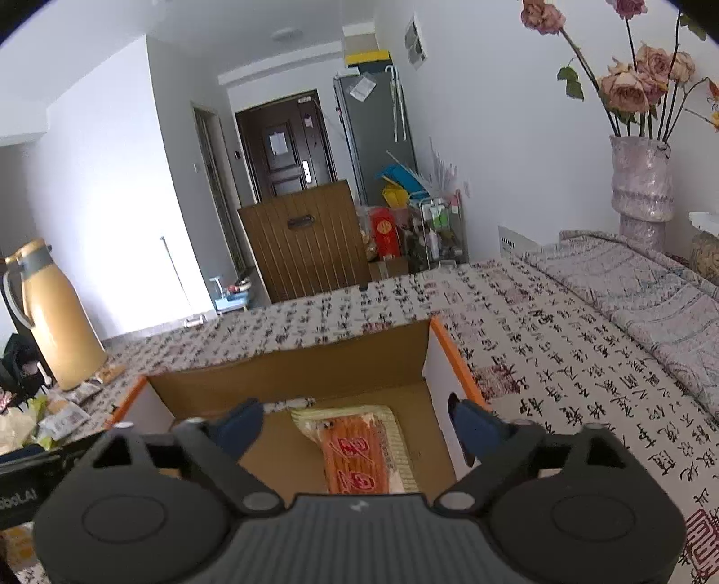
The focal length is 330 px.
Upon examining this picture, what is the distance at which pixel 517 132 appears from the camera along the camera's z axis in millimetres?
985

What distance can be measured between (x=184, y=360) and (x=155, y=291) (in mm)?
2606

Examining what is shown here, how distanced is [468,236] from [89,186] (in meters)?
3.14

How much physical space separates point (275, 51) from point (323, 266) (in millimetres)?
3821

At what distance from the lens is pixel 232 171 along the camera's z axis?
3510mm

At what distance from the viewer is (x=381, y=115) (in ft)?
8.14

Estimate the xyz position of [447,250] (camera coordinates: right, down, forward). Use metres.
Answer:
(0.542, -0.464, 2.017)

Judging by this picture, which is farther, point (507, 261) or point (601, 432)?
point (507, 261)

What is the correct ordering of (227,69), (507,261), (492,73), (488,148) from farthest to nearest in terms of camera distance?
(227,69), (488,148), (492,73), (507,261)

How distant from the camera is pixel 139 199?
219.3cm

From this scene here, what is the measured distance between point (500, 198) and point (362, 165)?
1.73 metres

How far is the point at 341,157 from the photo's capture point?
4.14m

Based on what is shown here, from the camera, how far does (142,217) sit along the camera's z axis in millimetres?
2268

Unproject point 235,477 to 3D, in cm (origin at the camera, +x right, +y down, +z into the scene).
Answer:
(-2.6, 3.2, 6.1)

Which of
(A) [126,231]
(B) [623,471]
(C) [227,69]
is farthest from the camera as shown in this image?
(C) [227,69]

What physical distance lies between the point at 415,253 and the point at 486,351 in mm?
1754

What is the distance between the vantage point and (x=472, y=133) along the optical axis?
1.38m

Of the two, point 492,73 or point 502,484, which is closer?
point 502,484

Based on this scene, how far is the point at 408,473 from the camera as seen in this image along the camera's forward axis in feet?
0.77

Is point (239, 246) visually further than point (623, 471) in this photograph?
Yes

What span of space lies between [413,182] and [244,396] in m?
2.36

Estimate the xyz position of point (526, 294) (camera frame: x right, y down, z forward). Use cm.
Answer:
(24.7, -4.4, 45.3)

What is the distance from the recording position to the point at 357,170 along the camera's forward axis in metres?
2.77
